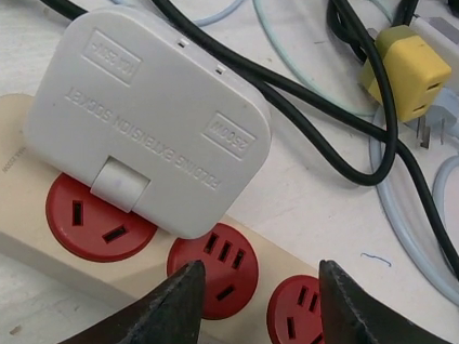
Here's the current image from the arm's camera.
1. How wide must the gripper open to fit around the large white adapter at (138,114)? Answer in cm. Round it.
Approximately 6 centimetres.
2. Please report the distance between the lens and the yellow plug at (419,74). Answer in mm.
I'd estimate 240 millimetres.
